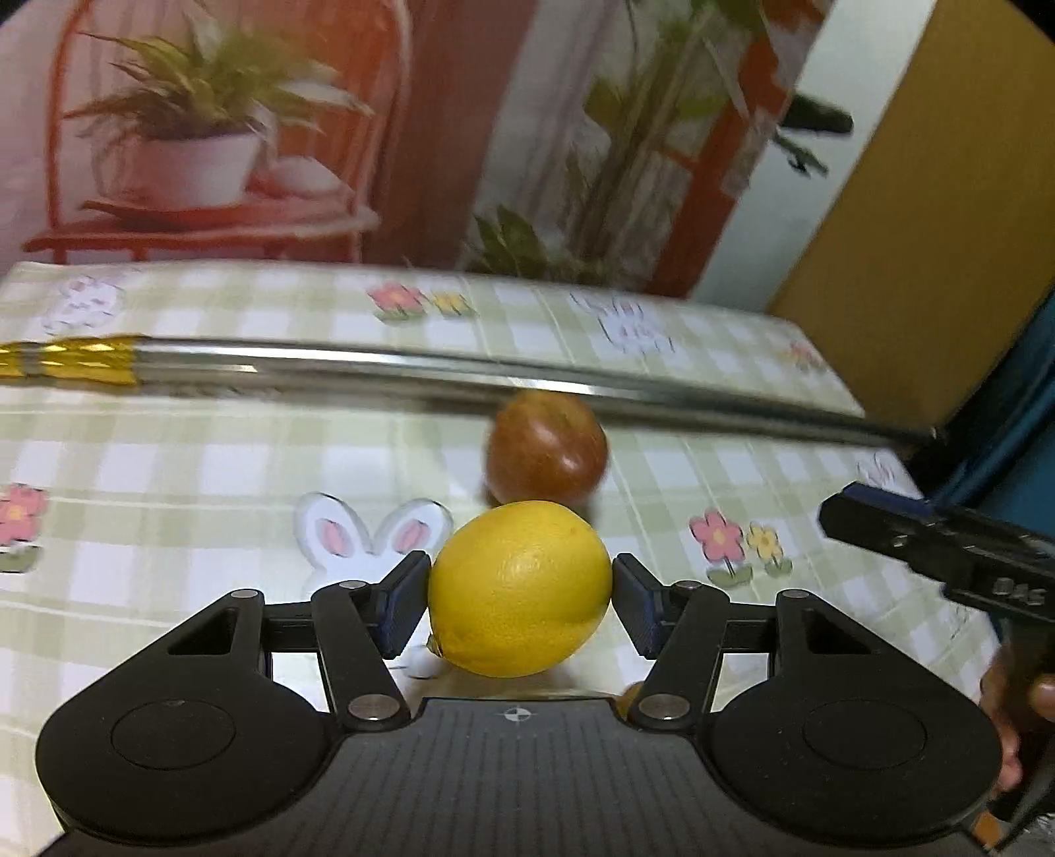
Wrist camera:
<question>With only the camera's flash as light, would the lemon receive more flash light than the apple?</question>
<answer>Yes.</answer>
<question>Assuming they are the same real size, which would fill more of this camera's frame, the lemon or the apple?</question>
<answer>The lemon.</answer>
